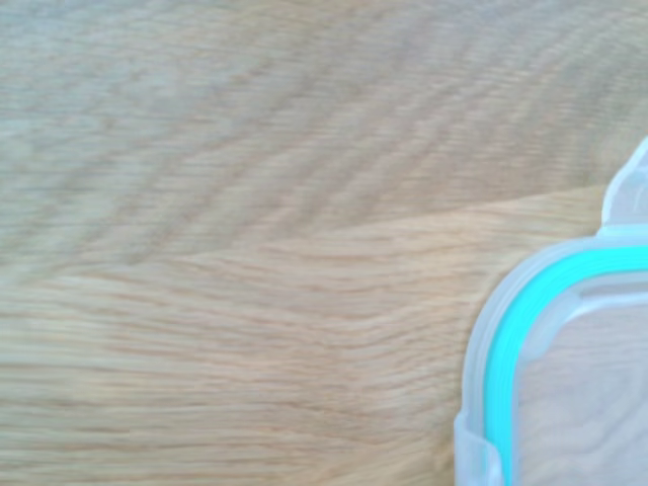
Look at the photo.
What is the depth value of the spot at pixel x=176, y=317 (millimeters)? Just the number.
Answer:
124
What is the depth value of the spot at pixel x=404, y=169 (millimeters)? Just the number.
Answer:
142
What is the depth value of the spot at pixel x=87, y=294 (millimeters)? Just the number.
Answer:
118
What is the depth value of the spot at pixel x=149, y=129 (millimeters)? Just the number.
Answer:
121
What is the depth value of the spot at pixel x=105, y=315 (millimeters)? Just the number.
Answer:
119
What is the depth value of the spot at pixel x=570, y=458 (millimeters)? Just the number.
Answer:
163
